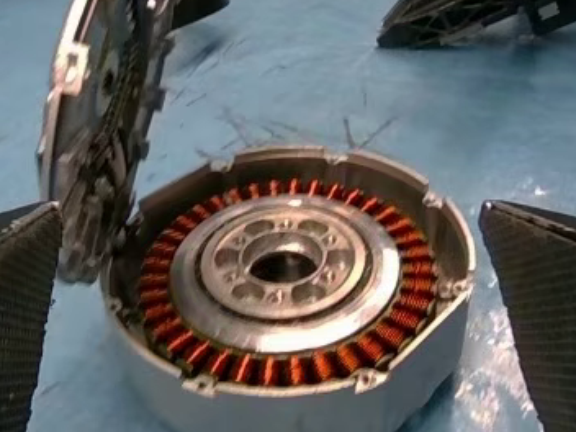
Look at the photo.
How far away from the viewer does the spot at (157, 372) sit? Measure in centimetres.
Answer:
The spot at (157, 372) sits about 13.8 cm away.
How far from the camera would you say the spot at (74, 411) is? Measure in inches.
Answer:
It's roughly 6.3 in from the lens.
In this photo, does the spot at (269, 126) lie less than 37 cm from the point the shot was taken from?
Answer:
yep
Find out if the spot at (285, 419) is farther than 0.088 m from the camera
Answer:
yep
